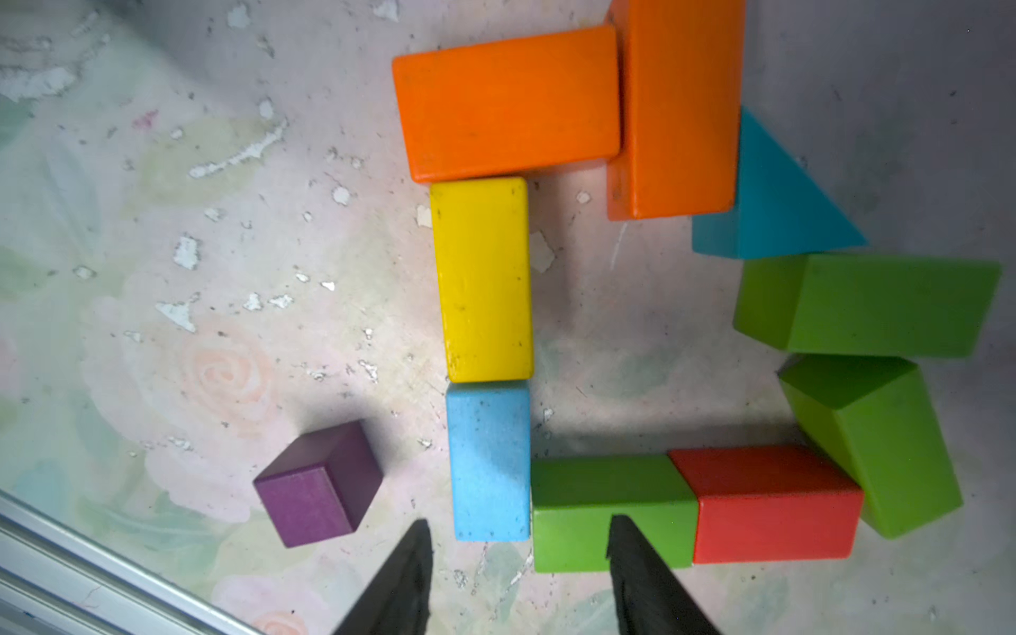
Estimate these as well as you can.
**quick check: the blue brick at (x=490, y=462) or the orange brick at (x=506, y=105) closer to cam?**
the orange brick

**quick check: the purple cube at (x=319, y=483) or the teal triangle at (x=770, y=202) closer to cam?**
the teal triangle

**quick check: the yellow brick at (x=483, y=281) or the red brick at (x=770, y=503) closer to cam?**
the yellow brick

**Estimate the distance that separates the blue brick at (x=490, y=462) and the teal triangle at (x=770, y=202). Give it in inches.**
4.5 inches

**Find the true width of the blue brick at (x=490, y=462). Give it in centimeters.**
2.8 centimeters

